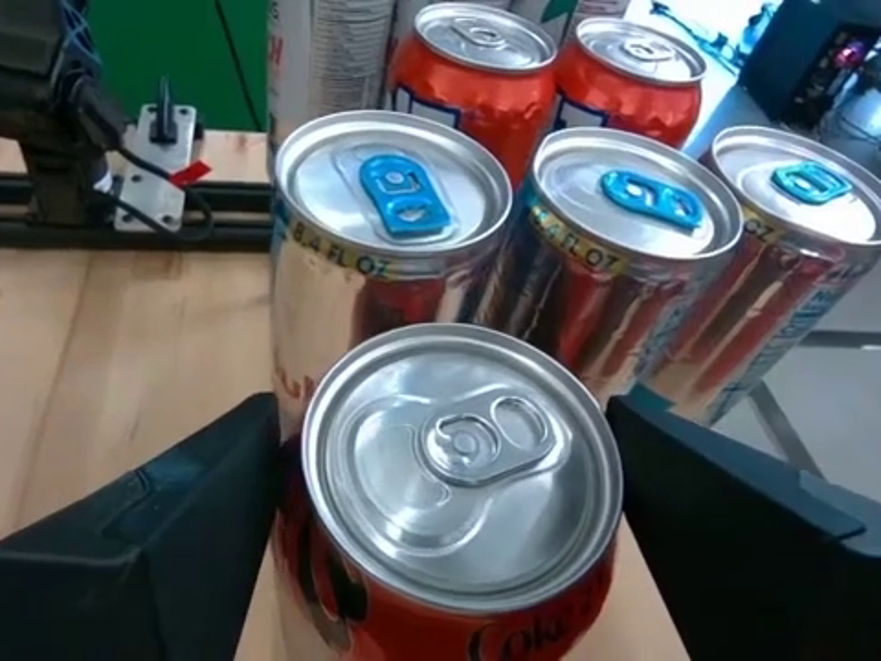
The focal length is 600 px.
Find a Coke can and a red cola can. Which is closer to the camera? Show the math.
Coke can: pixel (448, 516), depth: about 9.2 cm
Red cola can: pixel (623, 232), depth: about 13.1 cm
Compare the depths: 9.2 < 13.1
Answer: Coke can
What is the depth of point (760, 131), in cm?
16.9
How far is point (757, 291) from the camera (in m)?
0.155
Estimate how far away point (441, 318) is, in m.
0.132
